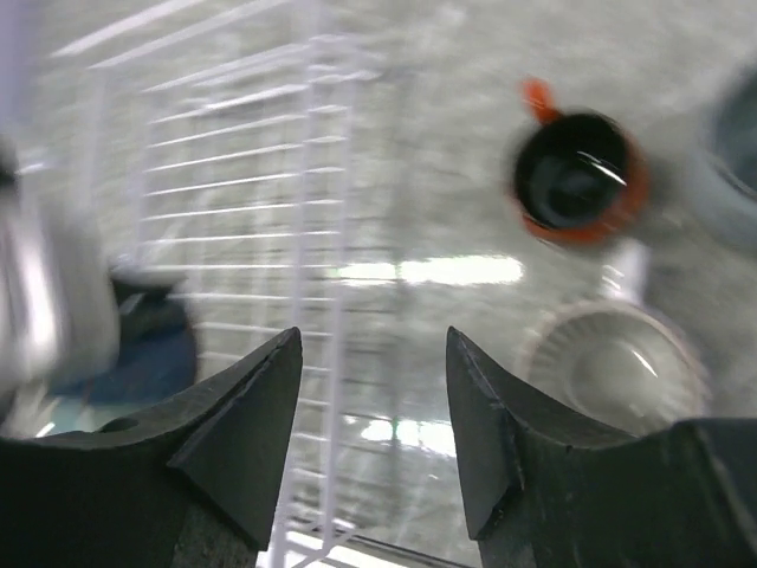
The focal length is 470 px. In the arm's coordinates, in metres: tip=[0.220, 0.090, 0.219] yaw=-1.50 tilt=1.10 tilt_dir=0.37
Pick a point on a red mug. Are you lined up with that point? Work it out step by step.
Red mug: pixel (580, 176)
Where the gripper would land if lowered vertically: (531, 344)
Error right in the image ≈ 0.040 m
Error up in the image ≈ 0.110 m
Image right, in the arm's axes = (cos(yaw), sin(yaw)) = (cos(-1.50), sin(-1.50)) = (0.071, -0.997)
Image up, in the arm's axes = (-sin(yaw), cos(yaw)) = (0.997, 0.071)
Move = error right × image right + error up × image up = 0.040 × (0.071, -0.997) + 0.110 × (0.997, 0.071) = (0.113, -0.032) m
New position = tip + move = (0.220, 0.090) + (0.113, -0.032) = (0.333, 0.058) m
Length of the move = √(0.113² + (-0.032)²) = 0.117 m
Lined up (within 0.02 m)? 0.117 ≥ 0.02, so no
